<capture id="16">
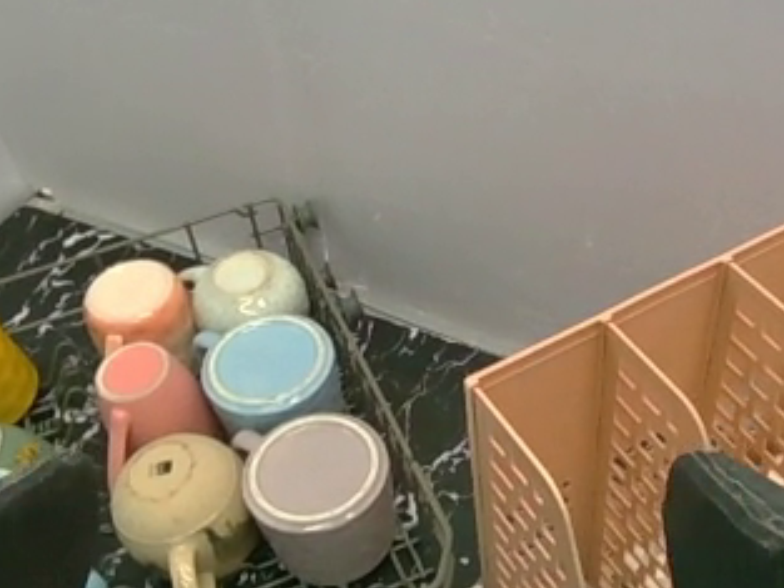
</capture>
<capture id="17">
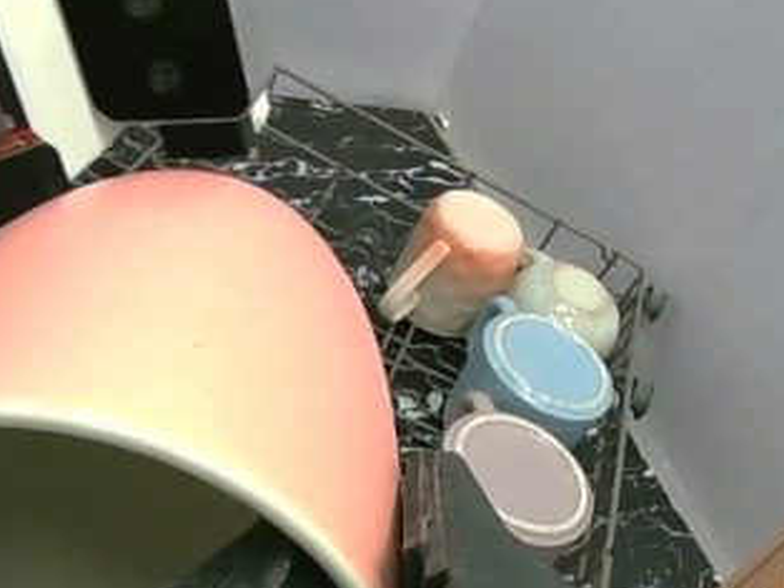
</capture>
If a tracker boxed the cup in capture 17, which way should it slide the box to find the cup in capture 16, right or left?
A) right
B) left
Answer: B)
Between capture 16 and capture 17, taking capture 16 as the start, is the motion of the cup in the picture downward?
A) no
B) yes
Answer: A)
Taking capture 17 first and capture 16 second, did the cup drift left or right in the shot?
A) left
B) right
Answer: A)
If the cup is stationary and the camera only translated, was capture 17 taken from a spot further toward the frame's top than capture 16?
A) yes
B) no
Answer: B)
